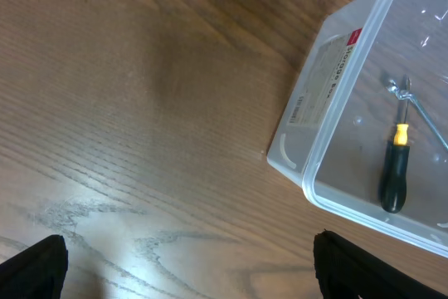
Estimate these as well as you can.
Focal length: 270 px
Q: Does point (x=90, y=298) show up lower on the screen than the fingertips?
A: Yes.
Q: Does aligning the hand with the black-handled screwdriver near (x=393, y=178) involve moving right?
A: Yes
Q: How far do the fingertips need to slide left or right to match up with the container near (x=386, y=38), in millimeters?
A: Looks like 200 mm to the right.
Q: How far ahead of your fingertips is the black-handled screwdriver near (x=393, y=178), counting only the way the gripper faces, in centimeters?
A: 18.5 cm or so.
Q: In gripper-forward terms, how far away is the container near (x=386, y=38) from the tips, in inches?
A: I'd say 9.4 in.
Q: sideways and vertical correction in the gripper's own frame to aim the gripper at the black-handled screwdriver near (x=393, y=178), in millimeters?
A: It's 218 mm to the right and 89 mm down.
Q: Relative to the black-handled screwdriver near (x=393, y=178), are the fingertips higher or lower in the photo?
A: The fingertips are lower in the photo.
